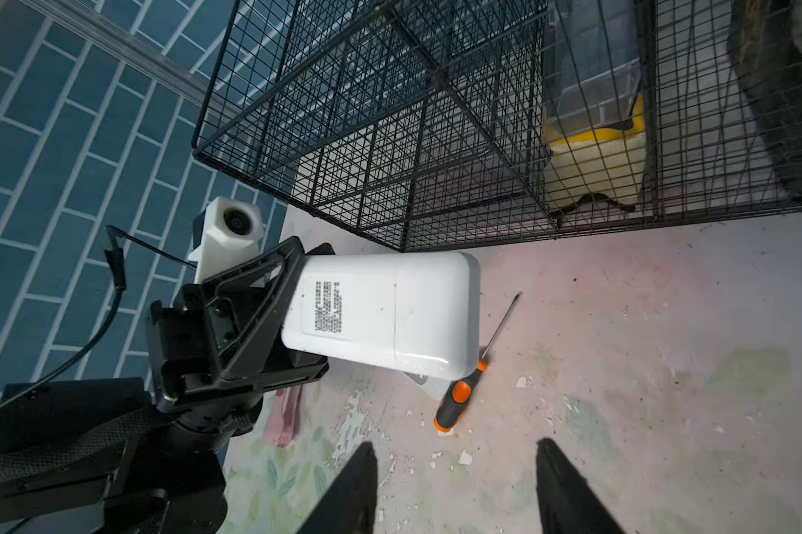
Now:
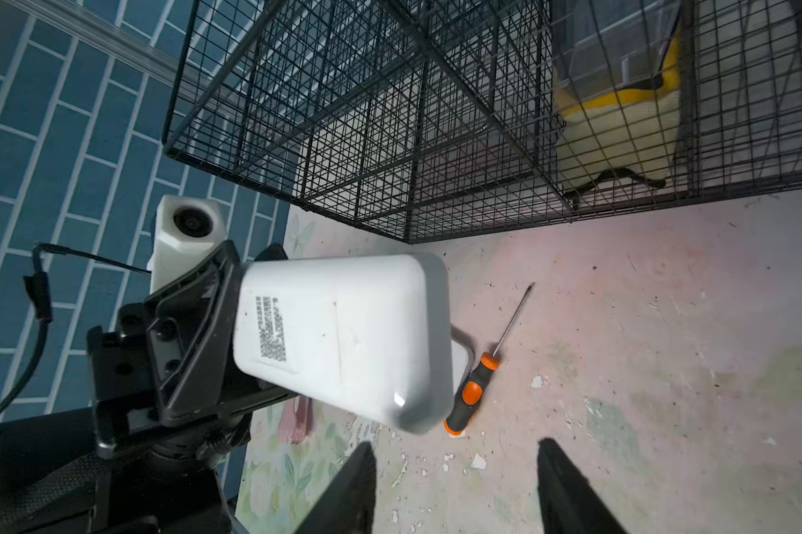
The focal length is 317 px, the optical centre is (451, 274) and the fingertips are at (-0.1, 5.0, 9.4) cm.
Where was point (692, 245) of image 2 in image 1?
[657, 262]
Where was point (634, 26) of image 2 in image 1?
[607, 80]
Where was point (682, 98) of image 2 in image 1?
[647, 139]
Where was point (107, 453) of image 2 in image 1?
[166, 407]
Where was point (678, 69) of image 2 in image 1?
[644, 116]
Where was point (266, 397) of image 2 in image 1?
[294, 376]
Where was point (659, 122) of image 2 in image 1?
[627, 156]
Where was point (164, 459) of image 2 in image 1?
[185, 432]
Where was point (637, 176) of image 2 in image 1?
[612, 201]
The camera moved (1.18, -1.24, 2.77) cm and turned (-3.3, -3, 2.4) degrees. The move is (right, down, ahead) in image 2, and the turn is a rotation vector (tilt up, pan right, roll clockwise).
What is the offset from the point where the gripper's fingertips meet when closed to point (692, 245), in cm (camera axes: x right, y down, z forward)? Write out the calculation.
In image 1: (657, 262)
Lens distortion: small
With the camera's turn undone = (657, 262) rotated by (3.3, 3, -2.4) degrees = (681, 234)
Parallax in x = 681 − 692 = -11 px
Pixels from centre = 681 − 451 = 230 px
Depth = (focal length × move right − pixels from centre × move ahead) ÷ parallax = (317 × 1.18 − 230 × 2.77) ÷ (-11) = (374.06 − 637.1) ÷ (-11) = -263.04 ÷ (-11) = 23.9 cm
Right of the camera = (x − centre x) × depth ÷ focal length = (692 − 451) × 23.9 ÷ 317 = 18.2 cm
Down from the camera = (y − centre y) × depth ÷ focal length = (245 − 274) × 23.9 ÷ 317 = -2.2 cm
Offset = (right, down, depth) − fingertips = (18.2, -2.2, 23.9) − (-0.1, 5.0, 9.4) = (18.3, -7.2, 14.5) cm
Between the fingers? no
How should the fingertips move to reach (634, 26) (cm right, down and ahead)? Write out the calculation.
In image 1: (607, 80)
Lens distortion: small
With the camera's turn undone = (607, 80) rotated by (3.3, 3, -2.4) degrees = (626, 41)
Parallax in y = 41 − 26 = 15 px
Pixels from centre = 41 − 274 = -233 px
Depth = (focal length × move down − pixels from centre × move ahead) ÷ parallax = (317 × (-1.24) − (-233) × 2.77) ÷ 15 = (-393.08 − (-645.41)) ÷ 15 = 252.33 ÷ 15 = 16.8 cm
Right of the camera ≈ 9.7 cm
Down from the camera ≈ -12.4 cm
Offset = (right, down, depth) − fingertips = (9.7, -12.4, 16.8) − (-0.1, 5.0, 9.4) = (9.8, -17.4, 7.4) cm
Between the fingers? no
